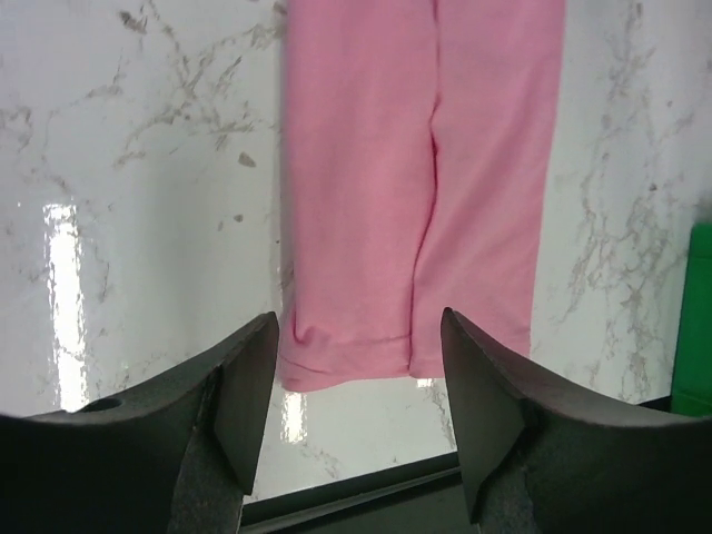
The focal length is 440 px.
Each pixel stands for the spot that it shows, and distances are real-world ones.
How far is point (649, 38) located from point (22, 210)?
50.7 centimetres

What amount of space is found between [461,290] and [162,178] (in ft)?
0.721

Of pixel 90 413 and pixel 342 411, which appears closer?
pixel 90 413

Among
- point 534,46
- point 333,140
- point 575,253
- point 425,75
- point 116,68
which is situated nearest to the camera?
point 116,68

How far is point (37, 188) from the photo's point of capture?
0.211 metres

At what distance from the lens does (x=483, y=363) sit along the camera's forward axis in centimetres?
9.8

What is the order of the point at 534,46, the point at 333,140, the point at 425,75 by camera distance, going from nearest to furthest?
the point at 333,140, the point at 425,75, the point at 534,46

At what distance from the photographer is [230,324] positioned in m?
0.261

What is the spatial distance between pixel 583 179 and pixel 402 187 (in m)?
0.188

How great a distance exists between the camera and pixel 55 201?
0.215 m

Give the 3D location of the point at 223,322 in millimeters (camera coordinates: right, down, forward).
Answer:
(-83, 32, 259)

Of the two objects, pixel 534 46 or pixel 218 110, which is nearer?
pixel 218 110

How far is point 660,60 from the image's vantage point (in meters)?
0.411

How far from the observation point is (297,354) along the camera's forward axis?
275mm

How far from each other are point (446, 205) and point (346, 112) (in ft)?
0.324

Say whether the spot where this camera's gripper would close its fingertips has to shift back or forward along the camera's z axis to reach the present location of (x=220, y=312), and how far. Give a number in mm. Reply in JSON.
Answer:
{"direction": "forward", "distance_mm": 108}

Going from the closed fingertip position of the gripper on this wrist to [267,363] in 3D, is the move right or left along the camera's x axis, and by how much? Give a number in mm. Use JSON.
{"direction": "left", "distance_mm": 27}

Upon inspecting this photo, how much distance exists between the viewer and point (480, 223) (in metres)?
0.336

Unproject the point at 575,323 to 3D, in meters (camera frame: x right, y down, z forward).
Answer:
(0.198, 0.050, 0.401)

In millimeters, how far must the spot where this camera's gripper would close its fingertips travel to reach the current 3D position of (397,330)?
169

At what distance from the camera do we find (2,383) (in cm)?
21.4

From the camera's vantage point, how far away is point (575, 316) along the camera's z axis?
1.312ft

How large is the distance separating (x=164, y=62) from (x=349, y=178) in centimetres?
12.2

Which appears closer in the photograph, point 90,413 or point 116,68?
point 90,413

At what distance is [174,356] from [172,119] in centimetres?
13.2

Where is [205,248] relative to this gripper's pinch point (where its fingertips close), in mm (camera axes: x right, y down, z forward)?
(-88, -30, 100)

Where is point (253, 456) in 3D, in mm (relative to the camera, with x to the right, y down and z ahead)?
(-29, 51, 117)
